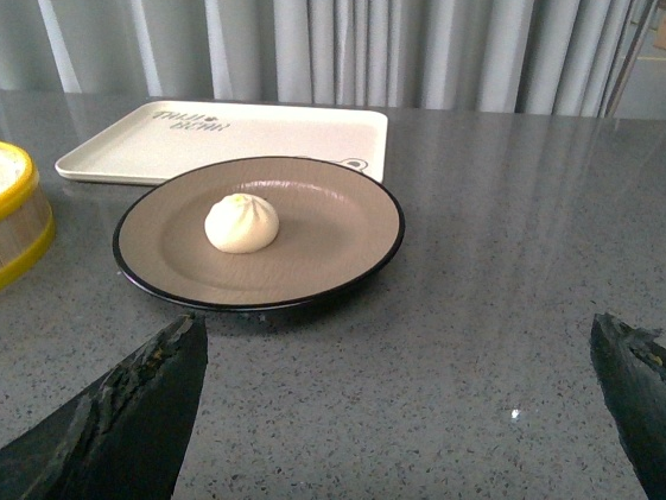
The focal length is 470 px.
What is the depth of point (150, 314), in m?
0.35
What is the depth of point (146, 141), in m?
0.64
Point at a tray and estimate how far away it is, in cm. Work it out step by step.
Location: (166, 138)
Opposite edges: (84, 143), (385, 143)
Size in the image = 385 - 84 = 301 px
Real size ≈ 38.7 cm
Depth = focal length × real size / size in the image = 470 × 38.7 / 301 = 60.4 cm
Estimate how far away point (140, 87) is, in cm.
85.9
